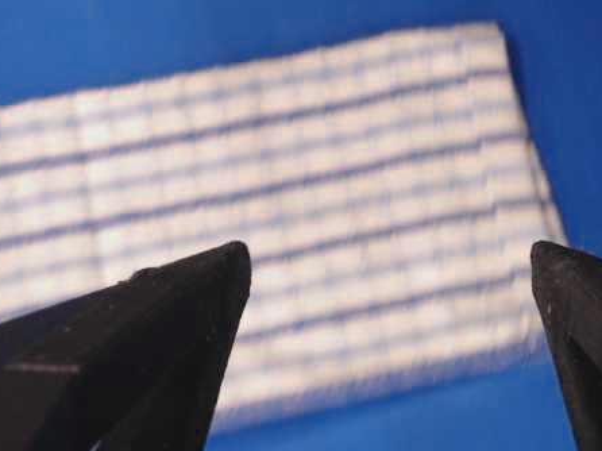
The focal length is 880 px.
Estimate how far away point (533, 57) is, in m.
0.35
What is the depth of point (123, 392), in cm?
9.6
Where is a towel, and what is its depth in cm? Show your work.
Location: (371, 165)
Opposite edges: (231, 66), (297, 413)
Size in the image = √((297 − 231)² + (413 − 66)²) = 353 px
Actual size ≈ 13.4 cm
Depth = focal length × actual size ÷ size in the image = 880 × 13.4 ÷ 353 = 33.4 cm
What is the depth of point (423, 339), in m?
0.31
